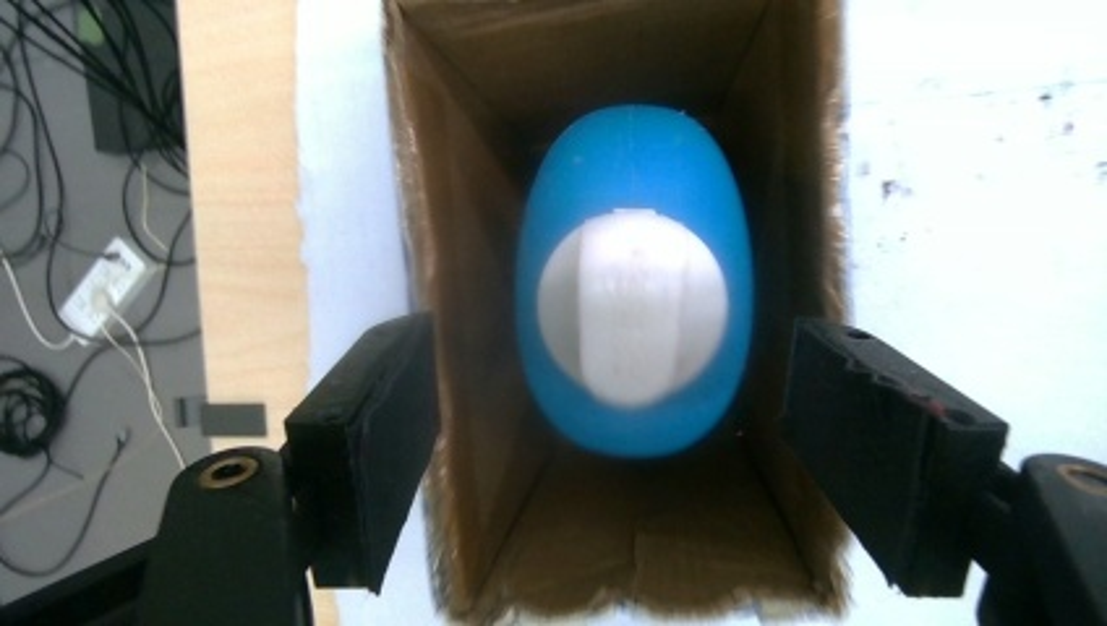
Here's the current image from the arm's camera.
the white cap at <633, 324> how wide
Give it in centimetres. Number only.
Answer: 3.4
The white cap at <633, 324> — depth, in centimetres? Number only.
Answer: 10.0
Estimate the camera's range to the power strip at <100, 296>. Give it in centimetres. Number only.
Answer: 113.7
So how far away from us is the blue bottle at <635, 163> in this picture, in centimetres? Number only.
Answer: 12.2
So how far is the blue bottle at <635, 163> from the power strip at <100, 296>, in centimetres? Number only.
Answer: 138.0
